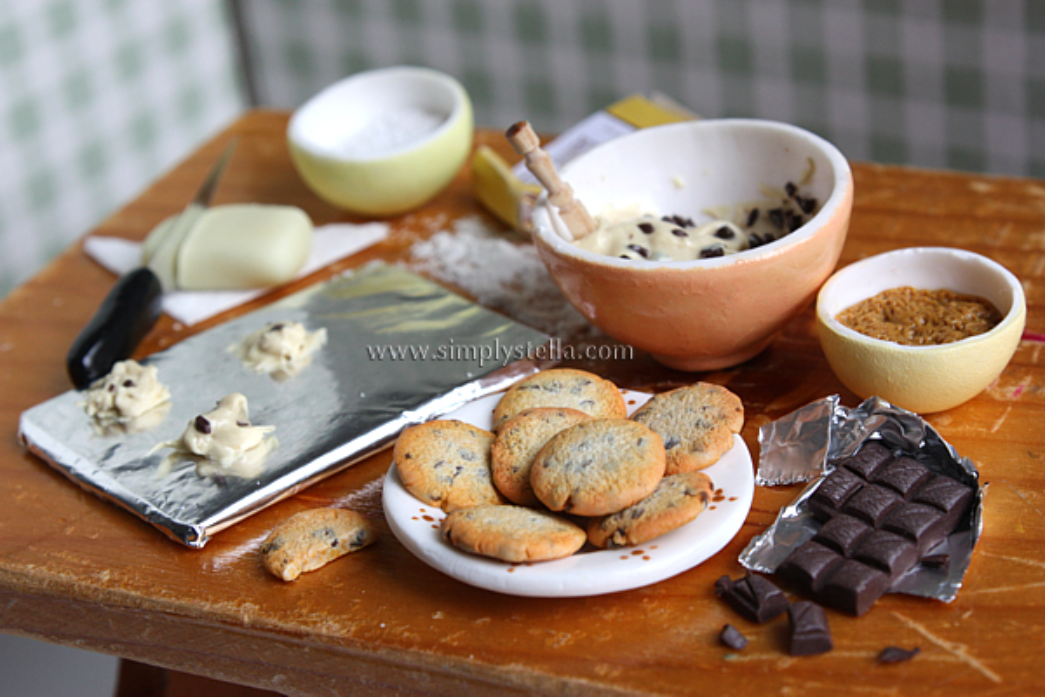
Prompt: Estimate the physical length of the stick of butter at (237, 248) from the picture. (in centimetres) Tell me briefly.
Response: Around 1.5 centimetres long.

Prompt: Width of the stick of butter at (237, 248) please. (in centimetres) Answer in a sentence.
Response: I'd estimate 0.7 centimetres.

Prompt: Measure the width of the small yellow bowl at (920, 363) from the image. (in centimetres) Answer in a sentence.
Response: It's about 1.4 centimetres across.

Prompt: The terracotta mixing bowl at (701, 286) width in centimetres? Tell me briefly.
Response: Maybe 2.2 centimetres.

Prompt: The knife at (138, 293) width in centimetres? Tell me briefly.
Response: Just about 0.4 centimetres.

